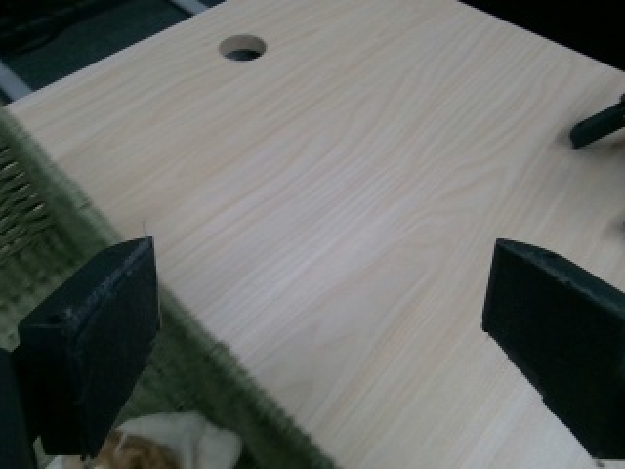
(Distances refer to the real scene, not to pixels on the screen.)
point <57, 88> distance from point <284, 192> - 246 millimetres
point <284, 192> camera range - 331 millimetres
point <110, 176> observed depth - 328 millimetres
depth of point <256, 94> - 396 millimetres
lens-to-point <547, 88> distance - 427 millimetres
